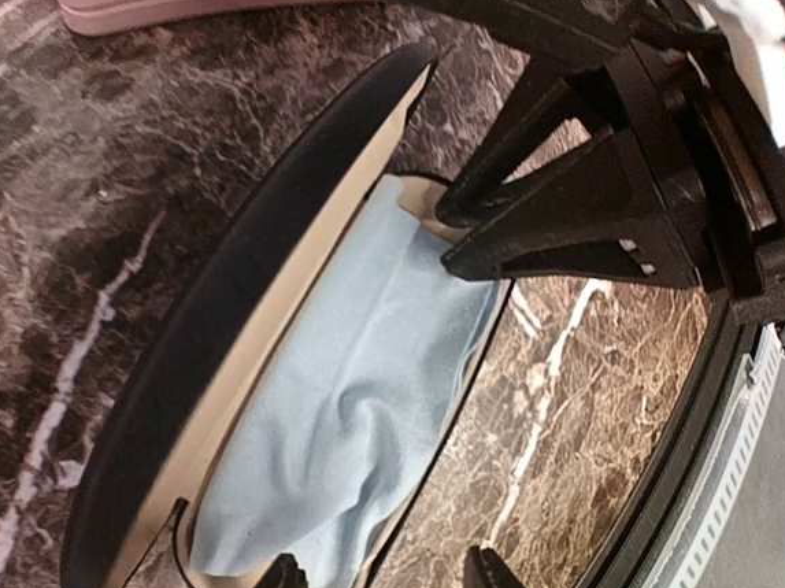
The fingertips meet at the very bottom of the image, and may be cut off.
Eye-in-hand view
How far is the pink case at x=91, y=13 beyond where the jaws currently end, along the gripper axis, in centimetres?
8.7 centimetres

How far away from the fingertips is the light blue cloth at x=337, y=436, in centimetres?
5.7 centimetres

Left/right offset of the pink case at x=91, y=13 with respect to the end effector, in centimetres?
10.1 centimetres left

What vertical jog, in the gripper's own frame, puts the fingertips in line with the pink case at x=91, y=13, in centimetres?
13.7 centimetres up

